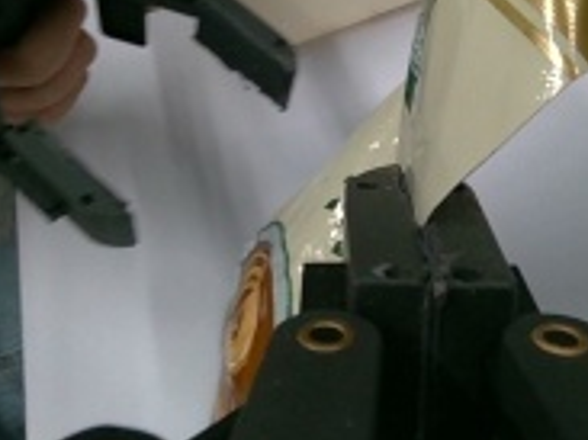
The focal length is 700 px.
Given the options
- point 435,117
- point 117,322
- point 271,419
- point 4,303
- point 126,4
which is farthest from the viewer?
point 4,303

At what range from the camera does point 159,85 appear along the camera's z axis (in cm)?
33.9

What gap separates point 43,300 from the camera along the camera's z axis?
0.284 meters

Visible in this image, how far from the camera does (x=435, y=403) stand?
0.254 feet

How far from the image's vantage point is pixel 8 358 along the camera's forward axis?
413mm

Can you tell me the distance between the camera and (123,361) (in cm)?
25.9

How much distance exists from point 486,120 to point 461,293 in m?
0.025

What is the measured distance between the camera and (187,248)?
0.917 ft

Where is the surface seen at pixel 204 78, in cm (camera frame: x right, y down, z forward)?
(-4.3, -6.8, 33.4)

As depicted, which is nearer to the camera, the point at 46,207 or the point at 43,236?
the point at 46,207

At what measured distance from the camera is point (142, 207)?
298 mm

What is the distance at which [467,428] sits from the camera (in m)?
0.078

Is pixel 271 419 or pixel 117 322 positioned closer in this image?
pixel 271 419

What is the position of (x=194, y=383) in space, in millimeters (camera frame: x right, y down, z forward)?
(-34, 56, 246)

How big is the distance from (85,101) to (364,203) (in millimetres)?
285

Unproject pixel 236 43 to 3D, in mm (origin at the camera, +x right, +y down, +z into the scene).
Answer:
(-18, -56, 217)

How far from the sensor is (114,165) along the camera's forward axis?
12.46 inches

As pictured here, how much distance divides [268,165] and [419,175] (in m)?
0.202

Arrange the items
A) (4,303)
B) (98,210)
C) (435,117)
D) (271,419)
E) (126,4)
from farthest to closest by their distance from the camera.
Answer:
(4,303) → (126,4) → (98,210) → (435,117) → (271,419)

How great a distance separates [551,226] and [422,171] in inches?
6.51

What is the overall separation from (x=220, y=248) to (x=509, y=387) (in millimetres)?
212

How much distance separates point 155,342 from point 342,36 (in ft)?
0.534

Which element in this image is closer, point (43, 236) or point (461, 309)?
point (461, 309)
